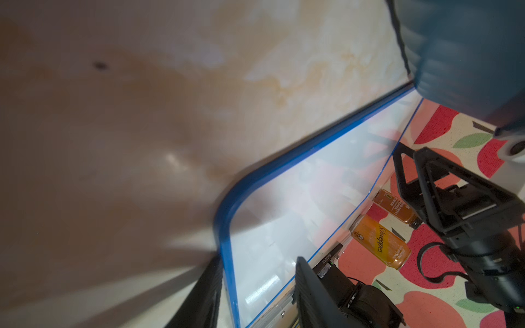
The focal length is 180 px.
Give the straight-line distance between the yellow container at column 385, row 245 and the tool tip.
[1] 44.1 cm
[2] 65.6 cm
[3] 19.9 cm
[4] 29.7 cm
1
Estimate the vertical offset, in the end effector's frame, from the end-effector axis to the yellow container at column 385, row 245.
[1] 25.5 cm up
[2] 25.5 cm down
2
